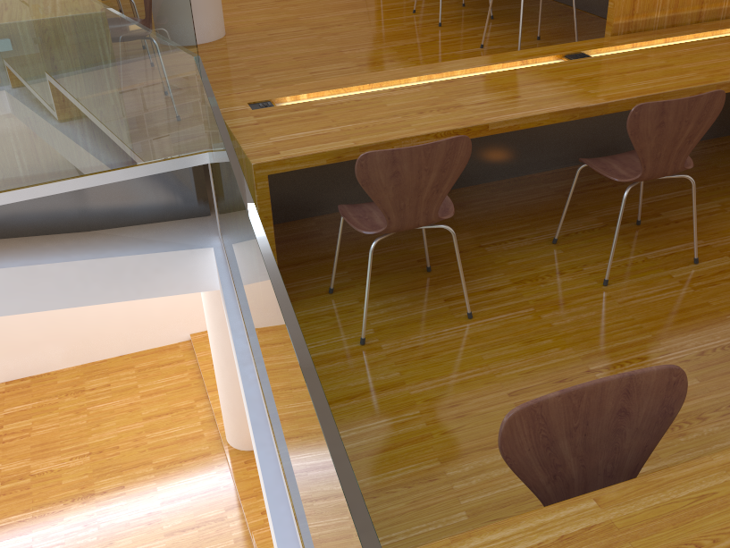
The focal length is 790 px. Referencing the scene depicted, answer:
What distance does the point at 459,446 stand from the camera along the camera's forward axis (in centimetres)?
228

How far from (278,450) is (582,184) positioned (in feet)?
7.14

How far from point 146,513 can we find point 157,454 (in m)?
0.65

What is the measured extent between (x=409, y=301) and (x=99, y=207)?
1.49 meters

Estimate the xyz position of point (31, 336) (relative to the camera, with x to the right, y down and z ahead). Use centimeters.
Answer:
(-315, 59, 742)

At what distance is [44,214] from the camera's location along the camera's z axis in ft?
11.1

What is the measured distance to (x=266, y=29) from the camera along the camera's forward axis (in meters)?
5.06

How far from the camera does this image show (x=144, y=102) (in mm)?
3113

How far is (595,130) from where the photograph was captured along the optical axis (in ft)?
12.8

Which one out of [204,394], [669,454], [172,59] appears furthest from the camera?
[204,394]

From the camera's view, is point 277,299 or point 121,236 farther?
point 121,236

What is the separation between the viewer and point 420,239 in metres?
3.37

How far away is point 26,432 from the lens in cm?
690

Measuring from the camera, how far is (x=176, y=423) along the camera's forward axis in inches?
273

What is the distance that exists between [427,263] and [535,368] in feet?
2.31

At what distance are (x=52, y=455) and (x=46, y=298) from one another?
12.7ft

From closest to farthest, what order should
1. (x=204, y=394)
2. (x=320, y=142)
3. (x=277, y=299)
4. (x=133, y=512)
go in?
(x=277, y=299), (x=320, y=142), (x=133, y=512), (x=204, y=394)

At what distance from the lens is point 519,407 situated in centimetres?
137

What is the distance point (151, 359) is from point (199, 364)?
1.83 feet

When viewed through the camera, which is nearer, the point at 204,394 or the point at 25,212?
the point at 25,212

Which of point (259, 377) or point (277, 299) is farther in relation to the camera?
point (259, 377)

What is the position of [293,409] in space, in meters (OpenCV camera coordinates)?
(-0.15, 0.28, 1.62)

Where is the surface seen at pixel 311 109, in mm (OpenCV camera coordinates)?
(-204, -624, 3024)
